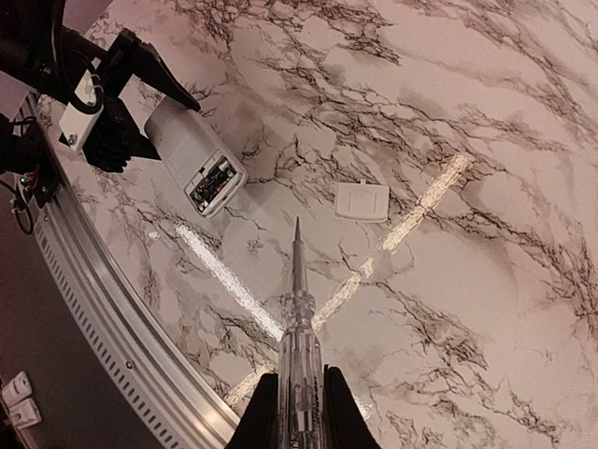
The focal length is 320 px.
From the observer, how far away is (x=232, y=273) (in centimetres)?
31.4

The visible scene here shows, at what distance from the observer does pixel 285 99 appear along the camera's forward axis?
0.321 m

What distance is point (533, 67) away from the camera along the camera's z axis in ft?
0.818

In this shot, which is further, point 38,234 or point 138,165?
point 38,234

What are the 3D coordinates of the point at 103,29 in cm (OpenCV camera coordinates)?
(-34.6, -35.4, 44.8)

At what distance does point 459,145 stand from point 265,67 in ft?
0.727

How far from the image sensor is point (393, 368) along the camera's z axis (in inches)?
10.26

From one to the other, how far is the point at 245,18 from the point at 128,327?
1.355 feet

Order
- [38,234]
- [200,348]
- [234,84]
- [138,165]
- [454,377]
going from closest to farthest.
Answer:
[454,377] → [200,348] → [234,84] → [138,165] → [38,234]

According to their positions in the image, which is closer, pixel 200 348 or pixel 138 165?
pixel 200 348

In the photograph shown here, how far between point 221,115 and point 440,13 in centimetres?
27.8

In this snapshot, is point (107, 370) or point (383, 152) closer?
point (383, 152)

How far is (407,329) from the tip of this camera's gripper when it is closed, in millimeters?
201

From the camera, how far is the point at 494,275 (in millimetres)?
245

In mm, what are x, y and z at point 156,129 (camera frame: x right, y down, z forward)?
(-128, -88, 279)

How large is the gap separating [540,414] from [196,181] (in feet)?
1.299

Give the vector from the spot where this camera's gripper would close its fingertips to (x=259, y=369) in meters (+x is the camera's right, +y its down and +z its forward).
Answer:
(-0.034, 0.094, 0.200)

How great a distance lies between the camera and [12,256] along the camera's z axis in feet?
1.456

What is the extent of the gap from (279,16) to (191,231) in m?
0.277

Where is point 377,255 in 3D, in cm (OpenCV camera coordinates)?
(7.6, 3.0, 27.8)

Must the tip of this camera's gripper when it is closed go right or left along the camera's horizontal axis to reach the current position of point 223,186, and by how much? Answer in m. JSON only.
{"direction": "left", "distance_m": 0.056}

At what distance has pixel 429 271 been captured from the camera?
26.3cm

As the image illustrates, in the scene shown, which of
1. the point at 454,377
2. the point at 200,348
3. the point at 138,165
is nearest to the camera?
the point at 454,377

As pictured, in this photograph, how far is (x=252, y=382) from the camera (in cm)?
29.5

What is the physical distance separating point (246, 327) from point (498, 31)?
42.1 cm

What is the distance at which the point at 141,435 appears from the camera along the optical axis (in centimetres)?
32.3

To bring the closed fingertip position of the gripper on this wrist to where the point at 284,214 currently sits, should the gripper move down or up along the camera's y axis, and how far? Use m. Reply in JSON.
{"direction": "up", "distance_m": 0.058}
